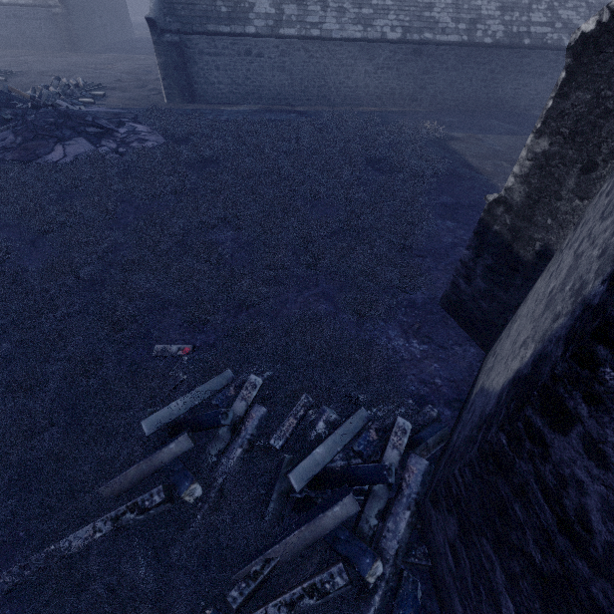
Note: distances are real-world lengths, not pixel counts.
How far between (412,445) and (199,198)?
7.58m

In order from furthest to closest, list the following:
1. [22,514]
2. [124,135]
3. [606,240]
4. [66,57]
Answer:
[66,57] → [124,135] → [22,514] → [606,240]

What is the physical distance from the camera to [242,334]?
5075 mm

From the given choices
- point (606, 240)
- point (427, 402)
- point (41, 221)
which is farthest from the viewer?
point (41, 221)

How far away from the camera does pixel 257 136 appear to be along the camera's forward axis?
1247cm

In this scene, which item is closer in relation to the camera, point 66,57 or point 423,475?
point 423,475

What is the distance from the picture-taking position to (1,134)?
11.3m

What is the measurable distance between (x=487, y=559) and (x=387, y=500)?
152 cm

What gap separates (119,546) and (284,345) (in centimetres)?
290

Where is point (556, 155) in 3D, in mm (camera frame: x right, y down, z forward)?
(2936, -1772, 3734)

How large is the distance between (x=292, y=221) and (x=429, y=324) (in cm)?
377

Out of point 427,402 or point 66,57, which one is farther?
point 66,57

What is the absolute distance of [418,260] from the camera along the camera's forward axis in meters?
7.33

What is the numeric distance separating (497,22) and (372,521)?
2235cm

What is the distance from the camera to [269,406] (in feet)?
14.1

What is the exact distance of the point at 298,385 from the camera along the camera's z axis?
437 cm

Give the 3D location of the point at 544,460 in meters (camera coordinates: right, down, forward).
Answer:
(1.32, 0.86, 1.75)

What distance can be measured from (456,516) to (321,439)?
1.75 m

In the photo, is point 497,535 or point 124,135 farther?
point 124,135

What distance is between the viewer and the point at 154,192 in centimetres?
899

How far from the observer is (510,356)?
310 cm

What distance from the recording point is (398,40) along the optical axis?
15498 millimetres

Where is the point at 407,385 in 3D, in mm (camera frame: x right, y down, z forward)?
(1429, 1117, 4510)
